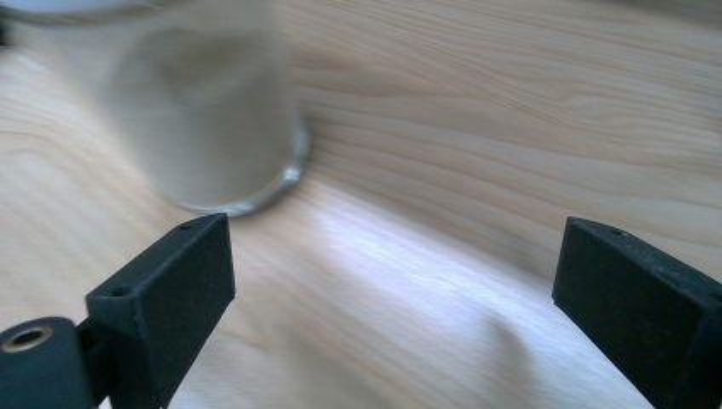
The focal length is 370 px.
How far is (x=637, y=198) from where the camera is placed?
127 millimetres

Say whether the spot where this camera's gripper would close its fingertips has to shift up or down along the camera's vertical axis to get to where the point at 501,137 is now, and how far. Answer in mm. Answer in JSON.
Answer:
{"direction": "up", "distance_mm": 33}

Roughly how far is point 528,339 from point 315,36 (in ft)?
0.547

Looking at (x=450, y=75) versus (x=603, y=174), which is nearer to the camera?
(x=603, y=174)

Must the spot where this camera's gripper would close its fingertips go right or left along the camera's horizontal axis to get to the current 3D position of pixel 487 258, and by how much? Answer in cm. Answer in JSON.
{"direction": "right", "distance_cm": 3.2}

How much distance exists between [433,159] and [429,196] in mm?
18

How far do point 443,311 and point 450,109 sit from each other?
0.281 ft

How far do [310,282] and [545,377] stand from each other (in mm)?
72

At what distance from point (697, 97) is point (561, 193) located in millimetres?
81

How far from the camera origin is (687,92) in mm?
153

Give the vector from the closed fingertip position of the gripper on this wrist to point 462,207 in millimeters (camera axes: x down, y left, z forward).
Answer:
(-6, -27, 17)

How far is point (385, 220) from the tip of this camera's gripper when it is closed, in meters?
0.016

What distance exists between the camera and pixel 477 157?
14.1 cm

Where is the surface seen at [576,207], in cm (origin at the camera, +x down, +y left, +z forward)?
(0.1, -7.4, 12.7)

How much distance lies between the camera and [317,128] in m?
0.154

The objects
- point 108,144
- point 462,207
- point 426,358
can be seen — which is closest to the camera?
point 426,358

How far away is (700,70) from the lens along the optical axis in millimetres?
161

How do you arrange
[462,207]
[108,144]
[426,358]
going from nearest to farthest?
[426,358] → [462,207] → [108,144]

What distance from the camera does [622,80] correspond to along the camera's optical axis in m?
0.159

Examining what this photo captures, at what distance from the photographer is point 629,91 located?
155 millimetres

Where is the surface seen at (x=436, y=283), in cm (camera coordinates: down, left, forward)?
(2.5, -2.4, 11.5)

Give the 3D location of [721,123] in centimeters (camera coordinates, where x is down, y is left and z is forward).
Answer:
(-3.1, -13.9, 14.2)

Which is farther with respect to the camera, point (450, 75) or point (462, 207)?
point (450, 75)

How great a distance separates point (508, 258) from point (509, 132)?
5.6 centimetres

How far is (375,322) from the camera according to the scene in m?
0.110

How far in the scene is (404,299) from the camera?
11.3 cm

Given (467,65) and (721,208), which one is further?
(467,65)
